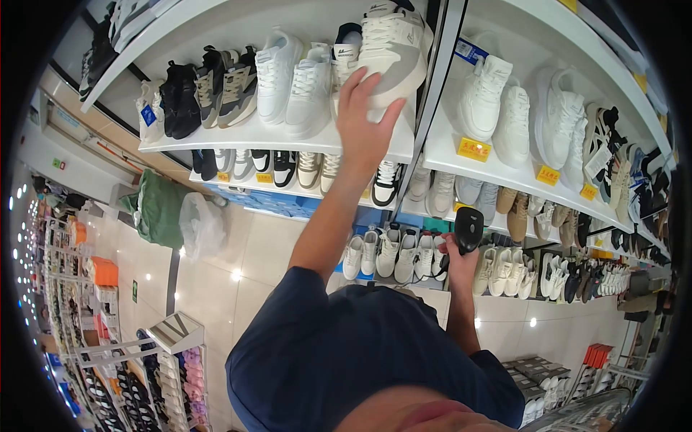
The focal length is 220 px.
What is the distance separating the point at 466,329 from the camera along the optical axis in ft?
1.29

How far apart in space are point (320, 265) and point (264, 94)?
408mm

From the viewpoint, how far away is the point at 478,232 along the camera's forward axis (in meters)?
0.39

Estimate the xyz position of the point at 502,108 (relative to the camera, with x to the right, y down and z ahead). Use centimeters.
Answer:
(36.8, -27.1, 38.7)

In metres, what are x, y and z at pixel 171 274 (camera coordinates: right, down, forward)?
(-1.856, 0.564, 1.709)

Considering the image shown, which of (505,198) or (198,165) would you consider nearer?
(505,198)

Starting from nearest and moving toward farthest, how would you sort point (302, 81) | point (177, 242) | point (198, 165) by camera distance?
point (302, 81) < point (198, 165) < point (177, 242)

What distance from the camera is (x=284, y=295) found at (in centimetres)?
34.4

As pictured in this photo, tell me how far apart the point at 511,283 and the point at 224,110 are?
1.42 meters

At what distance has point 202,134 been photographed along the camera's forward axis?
0.54 m

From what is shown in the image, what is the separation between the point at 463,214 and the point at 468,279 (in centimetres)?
13.7

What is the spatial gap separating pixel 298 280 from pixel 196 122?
570mm

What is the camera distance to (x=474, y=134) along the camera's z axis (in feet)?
1.29

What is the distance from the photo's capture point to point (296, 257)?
388mm

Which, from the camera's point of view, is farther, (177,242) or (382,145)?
(177,242)

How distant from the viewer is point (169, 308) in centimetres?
168.9

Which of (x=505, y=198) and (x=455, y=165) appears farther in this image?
(x=505, y=198)

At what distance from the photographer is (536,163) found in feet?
1.31

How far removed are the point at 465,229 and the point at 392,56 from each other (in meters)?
0.33

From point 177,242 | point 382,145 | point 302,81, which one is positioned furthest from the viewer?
point 177,242

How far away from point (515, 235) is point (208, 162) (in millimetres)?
1433

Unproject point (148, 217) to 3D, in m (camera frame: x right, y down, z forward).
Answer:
(-1.381, -0.024, 1.046)

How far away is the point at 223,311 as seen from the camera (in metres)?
1.62
